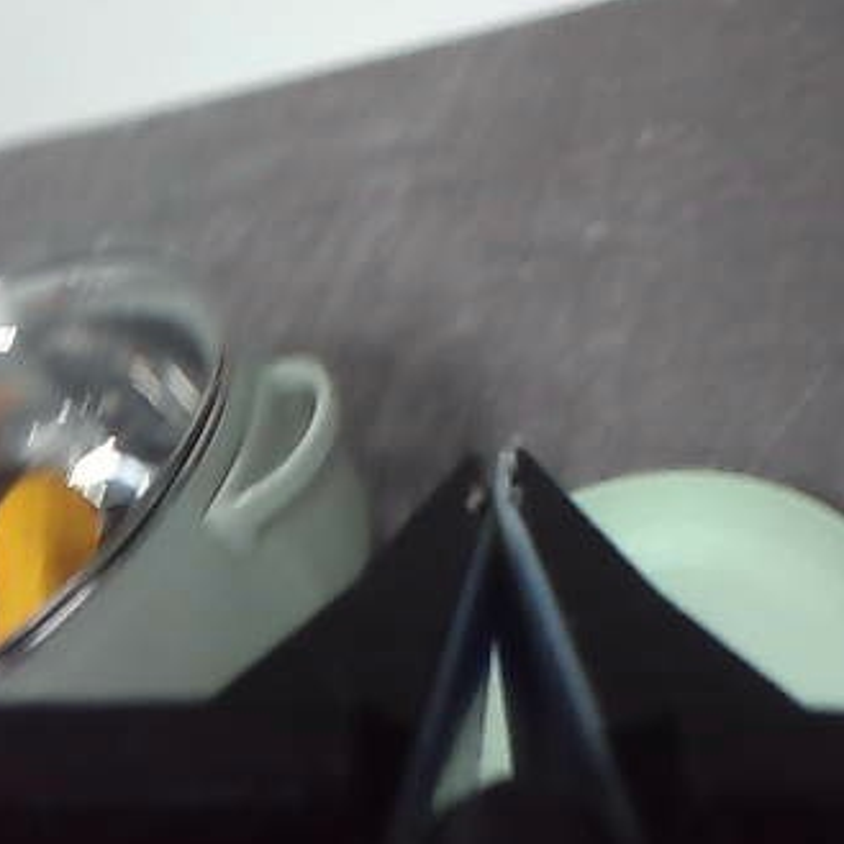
### What's the left/right, up/down, in/out move that gets the jaws onto the plate at (734,609) (m)? Round it. Just the number. Positive means left and down and forward.
[-0.09, +0.20, +0.23]

